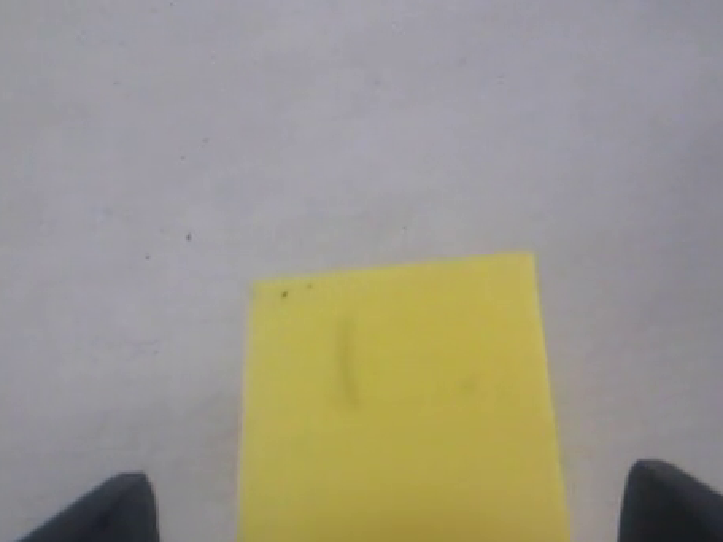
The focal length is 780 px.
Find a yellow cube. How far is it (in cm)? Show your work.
Position in the image: (401, 476)
Edge pixels: (242, 441), (554, 419)
Size in pixels = sqrt((554 - 242)^2 + (441 - 419)^2) = 313 px
Physical size: about 5.8 cm
Distance from the camera = focal length * physical size / size in pixels = 780 * 5.8 / 313 = 14.5 cm
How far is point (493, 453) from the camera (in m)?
0.137
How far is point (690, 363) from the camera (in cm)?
20.7
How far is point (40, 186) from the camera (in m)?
0.264
